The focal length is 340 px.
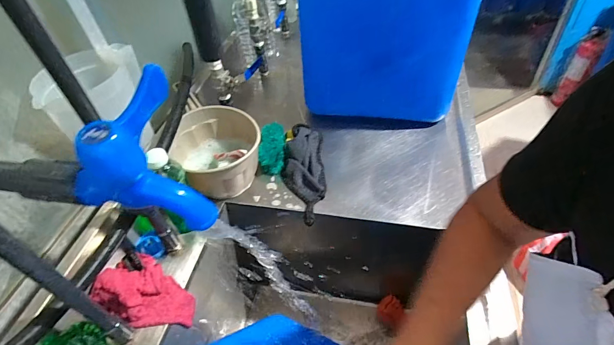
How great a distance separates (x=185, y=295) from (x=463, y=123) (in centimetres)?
65.0

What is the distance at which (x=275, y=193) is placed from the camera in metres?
0.654

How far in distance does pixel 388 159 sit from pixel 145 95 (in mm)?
566

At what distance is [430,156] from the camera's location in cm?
69.5

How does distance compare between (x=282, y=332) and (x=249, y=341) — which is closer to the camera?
(x=249, y=341)

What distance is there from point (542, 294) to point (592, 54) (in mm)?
2203

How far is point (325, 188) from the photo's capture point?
64.2 centimetres

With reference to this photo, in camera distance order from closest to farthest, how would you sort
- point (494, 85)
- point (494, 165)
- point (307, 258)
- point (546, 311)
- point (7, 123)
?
point (546, 311) < point (7, 123) < point (307, 258) < point (494, 165) < point (494, 85)

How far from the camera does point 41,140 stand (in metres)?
0.556

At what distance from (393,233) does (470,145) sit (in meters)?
0.255

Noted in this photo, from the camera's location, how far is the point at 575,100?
30.3 centimetres

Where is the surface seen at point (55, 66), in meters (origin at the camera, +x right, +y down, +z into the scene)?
(-0.248, -0.105, 0.334)

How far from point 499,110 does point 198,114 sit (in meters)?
1.976

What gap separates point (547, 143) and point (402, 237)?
0.345 meters

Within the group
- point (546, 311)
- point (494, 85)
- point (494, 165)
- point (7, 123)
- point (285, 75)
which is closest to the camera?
point (546, 311)

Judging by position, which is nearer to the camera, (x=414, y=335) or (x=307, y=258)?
(x=414, y=335)

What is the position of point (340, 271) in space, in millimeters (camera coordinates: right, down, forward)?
(75, 223, 765)

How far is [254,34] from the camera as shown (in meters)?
0.845

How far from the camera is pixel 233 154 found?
0.593m

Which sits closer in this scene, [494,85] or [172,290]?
[172,290]

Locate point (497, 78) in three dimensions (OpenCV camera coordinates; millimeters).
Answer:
(1395, -684, 2483)

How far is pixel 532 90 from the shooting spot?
2.116 meters

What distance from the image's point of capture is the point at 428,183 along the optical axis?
25.56 inches
